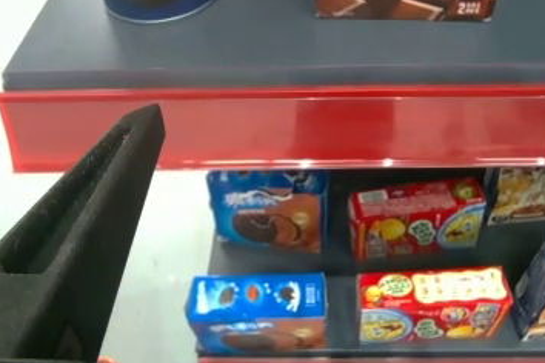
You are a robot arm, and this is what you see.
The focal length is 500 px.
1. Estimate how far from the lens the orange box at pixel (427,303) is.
The camera is 46.0 cm from the orange box at pixel (427,303).
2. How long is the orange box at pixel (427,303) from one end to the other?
Probably 14.0 cm.
